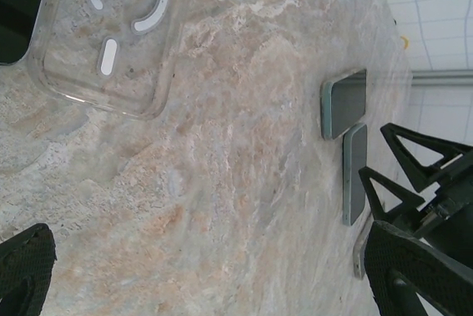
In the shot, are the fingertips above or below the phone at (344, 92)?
In the shot, the fingertips are below the phone at (344, 92).
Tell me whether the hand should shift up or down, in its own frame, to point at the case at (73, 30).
In gripper coordinates, the vertical direction toward the case at (73, 30) is up.
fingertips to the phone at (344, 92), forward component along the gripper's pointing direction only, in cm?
31.9 cm in the pointing direction.
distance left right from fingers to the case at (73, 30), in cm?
From here, 6.6 cm left.
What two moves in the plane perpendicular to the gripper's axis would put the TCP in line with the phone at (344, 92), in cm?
It's 17.4 cm right and 7.7 cm down in the gripper's frame.
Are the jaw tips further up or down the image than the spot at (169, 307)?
In the image, the jaw tips appear further up.
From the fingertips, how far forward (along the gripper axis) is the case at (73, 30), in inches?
About 3.7 in along the axis.
